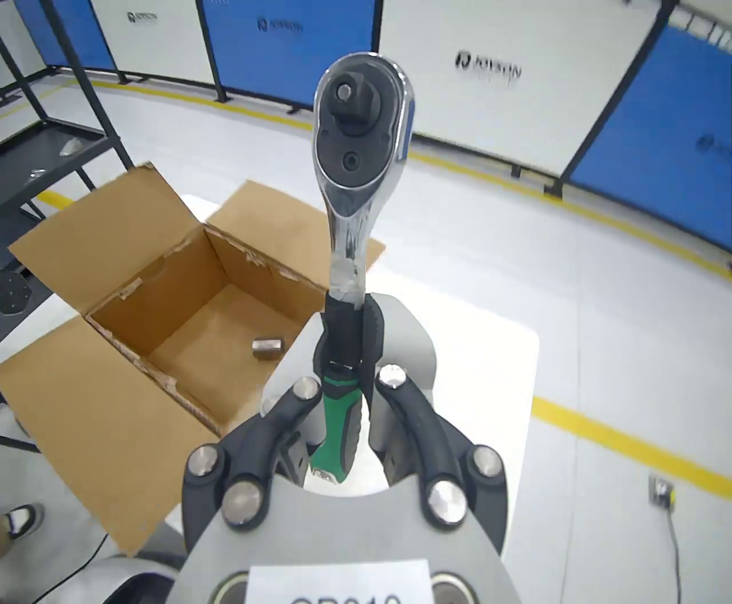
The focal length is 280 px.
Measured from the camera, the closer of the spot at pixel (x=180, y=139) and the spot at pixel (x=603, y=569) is the spot at pixel (x=603, y=569).
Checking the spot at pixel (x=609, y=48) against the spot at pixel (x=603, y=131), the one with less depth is the spot at pixel (x=609, y=48).
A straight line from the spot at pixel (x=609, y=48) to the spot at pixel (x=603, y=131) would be 47 cm long.
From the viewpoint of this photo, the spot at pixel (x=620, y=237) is 181 cm away.
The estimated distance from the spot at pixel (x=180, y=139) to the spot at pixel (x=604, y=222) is 321 cm.
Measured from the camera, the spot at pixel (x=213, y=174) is 182 cm away.
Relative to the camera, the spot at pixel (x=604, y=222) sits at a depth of 189 cm.
